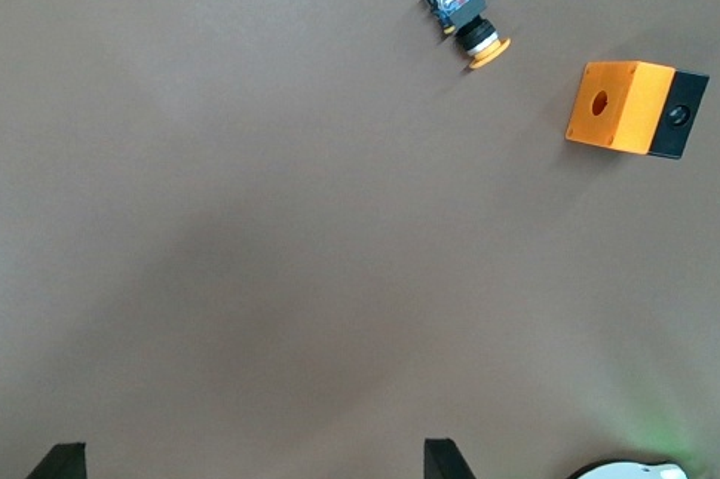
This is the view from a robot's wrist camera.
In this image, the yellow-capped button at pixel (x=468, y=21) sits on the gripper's right.
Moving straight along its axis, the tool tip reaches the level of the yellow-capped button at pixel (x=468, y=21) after 0.342 metres.
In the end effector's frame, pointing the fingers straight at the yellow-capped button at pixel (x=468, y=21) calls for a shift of 0.162 metres to the right and 0.208 metres up.
